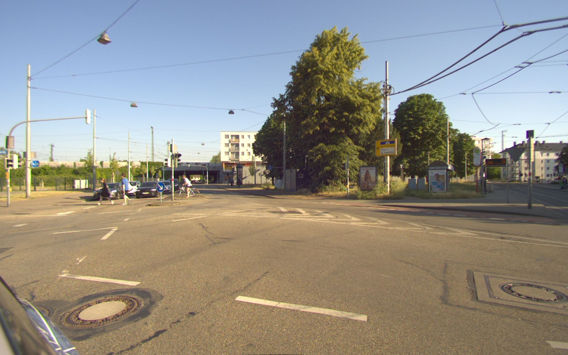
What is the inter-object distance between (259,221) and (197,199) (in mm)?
16018

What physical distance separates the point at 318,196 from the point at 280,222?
19058 millimetres

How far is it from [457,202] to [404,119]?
26379mm

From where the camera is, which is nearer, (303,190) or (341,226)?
(341,226)

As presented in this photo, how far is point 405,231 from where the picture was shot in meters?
8.39

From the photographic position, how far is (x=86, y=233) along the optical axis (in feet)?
25.6

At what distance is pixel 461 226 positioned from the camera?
30.5ft

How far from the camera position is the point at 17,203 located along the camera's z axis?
69.2 feet

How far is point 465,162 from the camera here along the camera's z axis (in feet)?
260

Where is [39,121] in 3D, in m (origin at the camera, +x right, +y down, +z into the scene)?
(-15.06, -3.36, 18.50)

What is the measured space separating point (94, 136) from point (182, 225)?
120 ft

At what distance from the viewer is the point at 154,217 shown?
1112 centimetres

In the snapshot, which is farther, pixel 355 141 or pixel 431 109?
pixel 431 109

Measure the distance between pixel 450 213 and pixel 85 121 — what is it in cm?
2212

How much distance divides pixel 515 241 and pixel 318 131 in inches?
890

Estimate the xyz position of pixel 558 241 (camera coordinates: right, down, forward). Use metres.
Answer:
(6.63, 1.51, 7.02)

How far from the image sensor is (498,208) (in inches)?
579

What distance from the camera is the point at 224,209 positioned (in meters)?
14.3

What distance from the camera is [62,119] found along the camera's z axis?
740 inches

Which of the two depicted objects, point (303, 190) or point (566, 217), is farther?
point (303, 190)

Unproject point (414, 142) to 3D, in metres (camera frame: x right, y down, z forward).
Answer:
(19.15, -4.75, 42.04)

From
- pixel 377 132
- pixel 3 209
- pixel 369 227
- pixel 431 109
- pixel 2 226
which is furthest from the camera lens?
pixel 431 109

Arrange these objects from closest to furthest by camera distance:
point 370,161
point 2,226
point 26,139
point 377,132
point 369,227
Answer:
point 369,227 < point 2,226 < point 26,139 < point 370,161 < point 377,132
